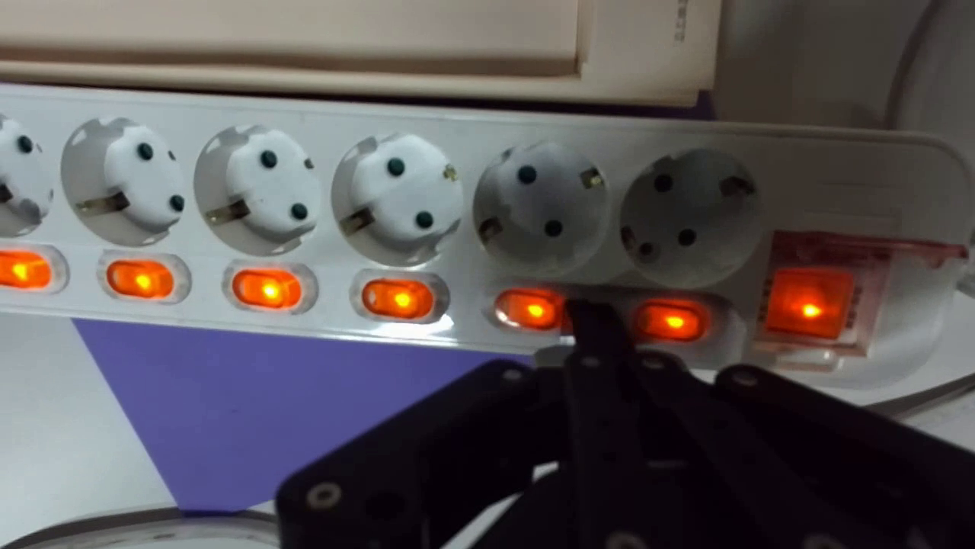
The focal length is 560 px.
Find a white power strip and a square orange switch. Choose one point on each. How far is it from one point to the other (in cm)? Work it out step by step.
White power strip: at (864, 184), depth ~ 15.2 cm
Square orange switch: at (810, 296), depth ~ 16.3 cm
Offset in the image plane ~ 3.2 cm
Depth offset = 16.3 - 15.2 = 1.1 cm
Distance = sqrt(offset in the image plane**2 + depth offset**2) = sqrt(3.2**2 + 1.1**2) = 3.4 cm
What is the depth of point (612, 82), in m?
0.160
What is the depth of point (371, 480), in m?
0.088
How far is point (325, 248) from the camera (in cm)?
17.0
